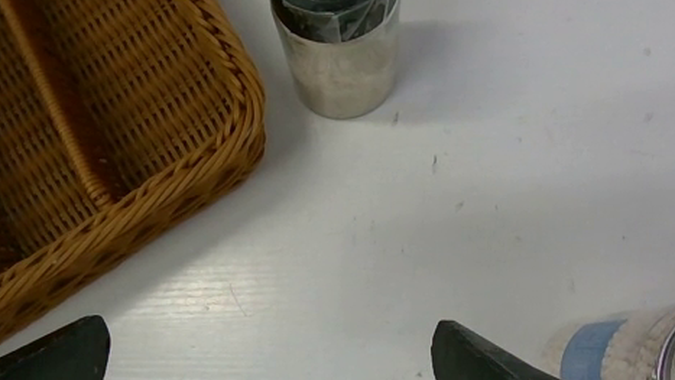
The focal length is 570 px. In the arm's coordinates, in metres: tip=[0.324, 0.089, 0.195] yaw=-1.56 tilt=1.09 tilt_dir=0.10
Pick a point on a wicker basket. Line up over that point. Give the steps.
Wicker basket: at (33, 130)
Going straight down, the gripper lands at: (341, 359)
Offset right in the picture ~ -0.197 m
Offset up in the picture ~ 0.149 m
Picture right, in the arm's axes = (cos(yaw), sin(yaw)) = (cos(-1.56), sin(-1.56)) = (0.011, -1.000)
Picture up, in the arm's axes = (-sin(yaw), cos(yaw)) = (1.000, 0.011)
Move = offset right * picture right + offset up * picture up = -0.197 * (0.011, -1.000) + 0.149 * (1.000, 0.011) = (0.147, 0.199) m
Goal = tip + move = (0.324, 0.089) + (0.147, 0.199) = (0.471, 0.288) m
Distance to move = sqrt(0.147**2 + 0.199**2) = 0.247 m
Lined up before the move (within 0.02 m)? 0.247 >= 0.02, so no
